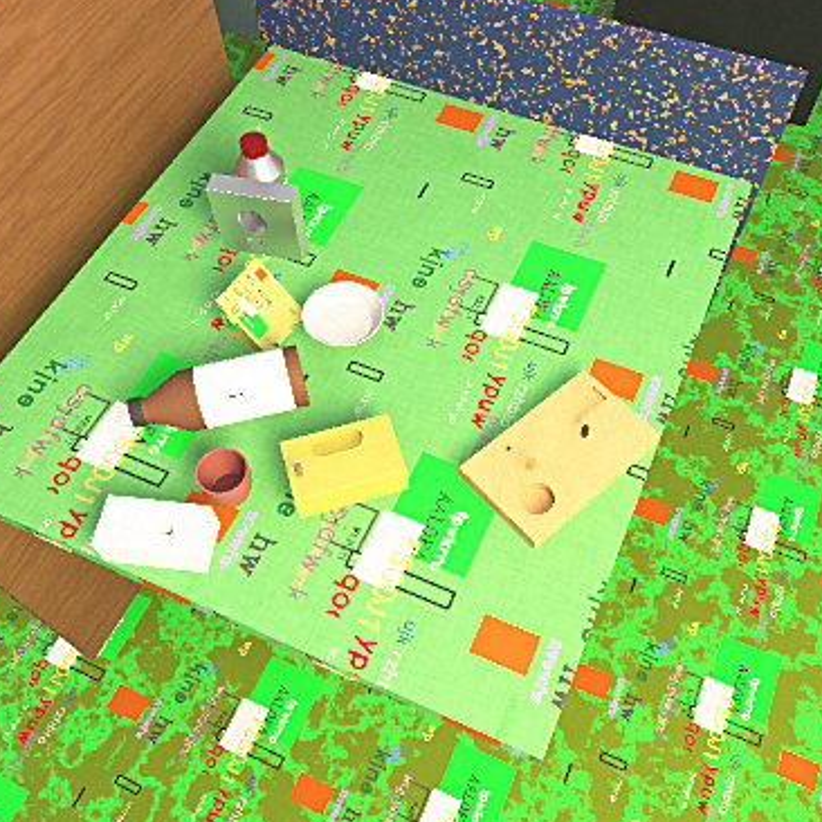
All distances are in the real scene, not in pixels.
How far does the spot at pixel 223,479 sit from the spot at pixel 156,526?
Approx. 3.5 inches
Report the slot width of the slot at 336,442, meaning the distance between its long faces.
Approx. 0.9 inches
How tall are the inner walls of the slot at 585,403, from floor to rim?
Approx. 0.2 inches
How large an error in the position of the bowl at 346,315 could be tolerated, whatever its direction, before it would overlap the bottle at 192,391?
Approx. 1.1 inches
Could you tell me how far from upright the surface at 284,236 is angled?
Approx. 0 deg
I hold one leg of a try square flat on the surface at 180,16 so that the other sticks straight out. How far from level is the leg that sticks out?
Approx. 0 deg
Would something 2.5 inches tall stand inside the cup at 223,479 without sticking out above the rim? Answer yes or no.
No
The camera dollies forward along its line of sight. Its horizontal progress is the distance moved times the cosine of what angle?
Approx. 58 deg
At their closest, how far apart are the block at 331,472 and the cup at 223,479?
Approx. 1.3 inches
